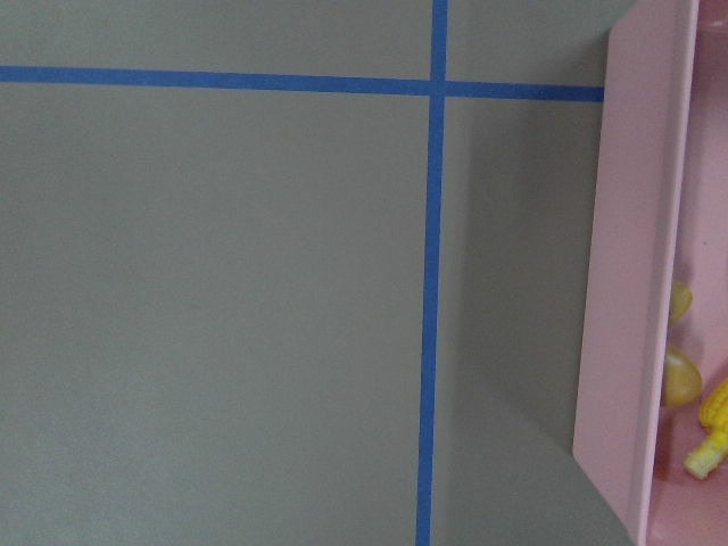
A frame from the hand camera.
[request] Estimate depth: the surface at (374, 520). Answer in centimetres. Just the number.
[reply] 38.3
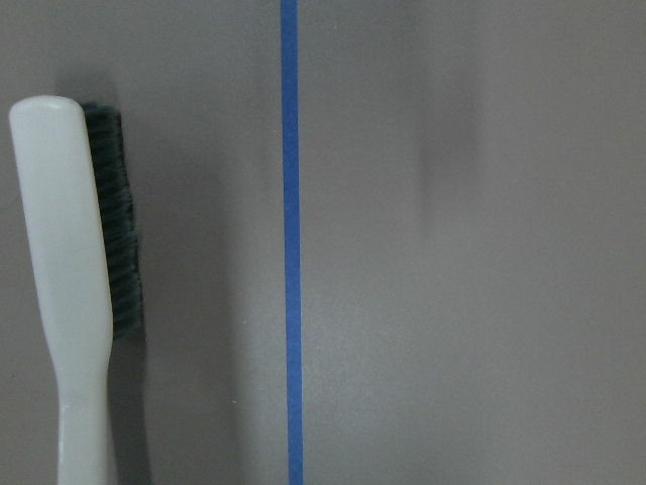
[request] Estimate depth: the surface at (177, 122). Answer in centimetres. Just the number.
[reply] 28.8
